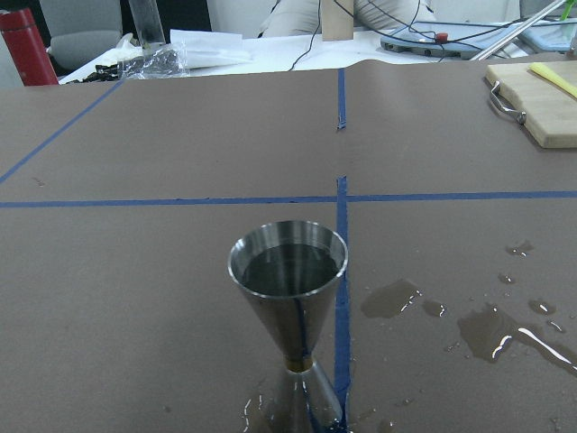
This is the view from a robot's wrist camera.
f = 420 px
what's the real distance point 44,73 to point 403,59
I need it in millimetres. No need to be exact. 813 millimetres
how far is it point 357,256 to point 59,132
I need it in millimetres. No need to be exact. 493 millimetres
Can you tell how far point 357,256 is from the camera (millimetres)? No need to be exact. 335 millimetres
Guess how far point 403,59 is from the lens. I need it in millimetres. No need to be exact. 1054 millimetres
